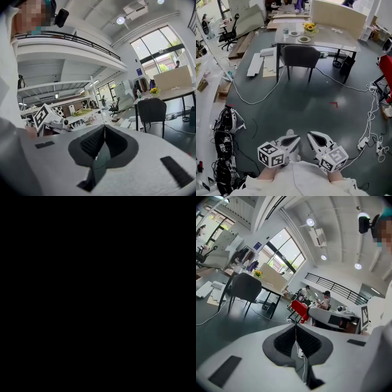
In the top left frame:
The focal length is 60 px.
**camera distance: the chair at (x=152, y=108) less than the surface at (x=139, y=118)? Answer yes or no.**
Yes

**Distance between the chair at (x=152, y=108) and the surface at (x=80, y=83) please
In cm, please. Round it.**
173

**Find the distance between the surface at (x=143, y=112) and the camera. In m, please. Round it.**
0.70

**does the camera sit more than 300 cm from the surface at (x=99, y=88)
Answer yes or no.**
Yes

